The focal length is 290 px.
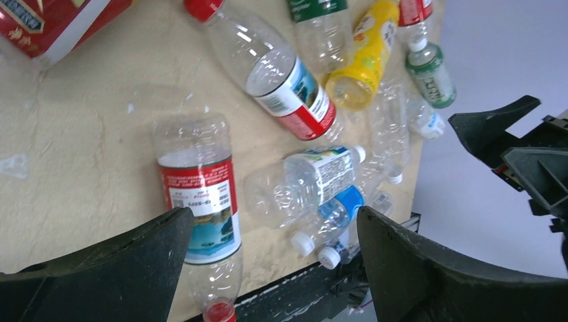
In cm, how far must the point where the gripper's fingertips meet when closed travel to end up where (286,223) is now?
18.2

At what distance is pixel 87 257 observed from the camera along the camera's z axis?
0.266 ft

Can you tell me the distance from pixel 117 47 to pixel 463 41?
0.77 meters

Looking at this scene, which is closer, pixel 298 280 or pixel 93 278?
pixel 93 278

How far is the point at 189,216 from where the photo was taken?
14.5 cm

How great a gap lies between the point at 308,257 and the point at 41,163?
0.36 m

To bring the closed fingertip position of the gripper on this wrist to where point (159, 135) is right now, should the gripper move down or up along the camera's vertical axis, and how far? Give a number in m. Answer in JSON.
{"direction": "up", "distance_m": 0.049}

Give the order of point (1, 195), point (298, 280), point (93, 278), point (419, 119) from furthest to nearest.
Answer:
point (419, 119)
point (298, 280)
point (1, 195)
point (93, 278)

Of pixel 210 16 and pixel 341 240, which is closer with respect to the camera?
pixel 210 16

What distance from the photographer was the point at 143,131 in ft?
0.82

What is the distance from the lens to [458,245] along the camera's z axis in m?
0.74

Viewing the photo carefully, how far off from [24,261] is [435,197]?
2.667 feet

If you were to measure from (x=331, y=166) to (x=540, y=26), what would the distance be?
0.62 metres

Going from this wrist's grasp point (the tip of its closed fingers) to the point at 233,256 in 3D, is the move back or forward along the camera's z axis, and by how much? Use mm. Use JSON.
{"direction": "forward", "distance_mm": 120}

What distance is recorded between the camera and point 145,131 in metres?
0.25

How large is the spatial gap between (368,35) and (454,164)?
50.0 centimetres

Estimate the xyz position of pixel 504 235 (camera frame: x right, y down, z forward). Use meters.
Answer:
(0.505, 0.165, 0.666)

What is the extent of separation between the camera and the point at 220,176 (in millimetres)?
240

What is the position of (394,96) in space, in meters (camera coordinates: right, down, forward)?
(0.183, -0.116, 0.491)

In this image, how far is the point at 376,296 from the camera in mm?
116

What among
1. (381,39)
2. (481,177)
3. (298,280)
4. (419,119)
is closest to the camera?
(381,39)

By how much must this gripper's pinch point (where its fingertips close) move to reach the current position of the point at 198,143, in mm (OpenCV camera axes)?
(-63, -40, 80)

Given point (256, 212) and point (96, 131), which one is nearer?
point (96, 131)

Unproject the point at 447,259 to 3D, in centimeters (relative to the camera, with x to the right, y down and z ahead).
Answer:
(4.3, 2.6, 7.8)

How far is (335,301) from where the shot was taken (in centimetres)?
53.9

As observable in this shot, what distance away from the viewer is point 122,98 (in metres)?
0.23

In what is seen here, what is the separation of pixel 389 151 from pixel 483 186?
33.8 centimetres
